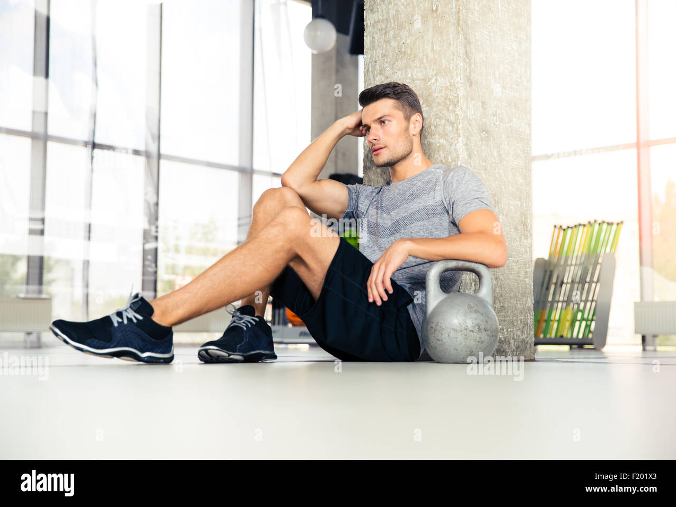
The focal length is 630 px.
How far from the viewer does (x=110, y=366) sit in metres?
1.77

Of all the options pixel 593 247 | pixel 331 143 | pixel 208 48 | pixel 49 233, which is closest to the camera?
pixel 331 143

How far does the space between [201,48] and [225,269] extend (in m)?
6.44

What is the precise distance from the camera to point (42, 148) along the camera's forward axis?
6172mm

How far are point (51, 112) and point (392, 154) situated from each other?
16.9 ft

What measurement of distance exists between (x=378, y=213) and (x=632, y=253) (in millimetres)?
5277

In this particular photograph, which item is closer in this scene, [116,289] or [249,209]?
[116,289]

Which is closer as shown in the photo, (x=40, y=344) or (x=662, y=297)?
(x=40, y=344)

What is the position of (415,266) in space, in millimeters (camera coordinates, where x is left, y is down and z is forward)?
(-250, 42, 2013)

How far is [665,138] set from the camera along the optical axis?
250 inches

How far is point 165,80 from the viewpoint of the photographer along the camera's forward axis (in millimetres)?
7120

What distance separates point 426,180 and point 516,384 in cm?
92

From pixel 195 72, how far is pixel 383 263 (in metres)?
6.32

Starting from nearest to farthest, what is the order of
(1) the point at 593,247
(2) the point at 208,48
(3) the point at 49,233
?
(1) the point at 593,247
(3) the point at 49,233
(2) the point at 208,48

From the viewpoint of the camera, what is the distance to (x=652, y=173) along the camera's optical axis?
21.0 ft

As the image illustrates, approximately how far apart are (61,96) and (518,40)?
5.05 metres

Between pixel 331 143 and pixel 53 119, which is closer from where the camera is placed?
pixel 331 143

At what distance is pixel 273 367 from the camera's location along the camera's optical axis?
1797 millimetres

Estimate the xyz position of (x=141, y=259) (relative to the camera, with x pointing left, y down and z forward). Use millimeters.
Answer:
(2136, 60, 6819)

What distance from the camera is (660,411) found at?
0.93 meters

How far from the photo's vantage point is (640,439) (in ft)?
2.30

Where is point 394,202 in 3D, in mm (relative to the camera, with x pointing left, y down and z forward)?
(-193, -174, 2131)

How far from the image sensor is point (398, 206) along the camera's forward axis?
211cm
